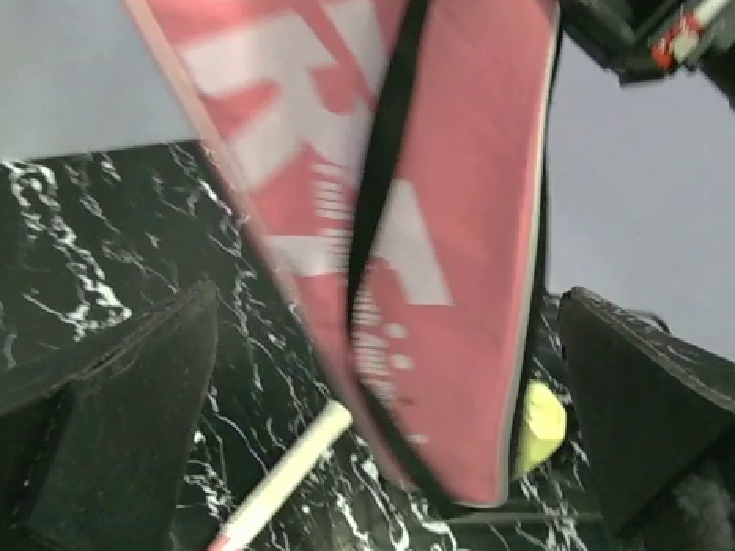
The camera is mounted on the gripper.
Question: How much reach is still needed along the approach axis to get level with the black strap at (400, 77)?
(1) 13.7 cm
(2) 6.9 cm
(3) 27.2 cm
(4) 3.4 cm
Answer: 1

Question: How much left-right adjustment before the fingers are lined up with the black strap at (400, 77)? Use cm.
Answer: right by 0.4 cm

